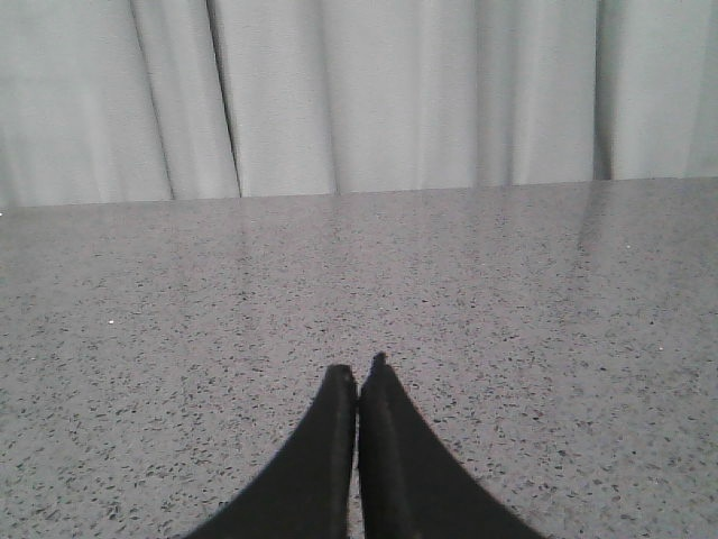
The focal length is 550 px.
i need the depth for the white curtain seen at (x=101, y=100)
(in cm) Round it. 54
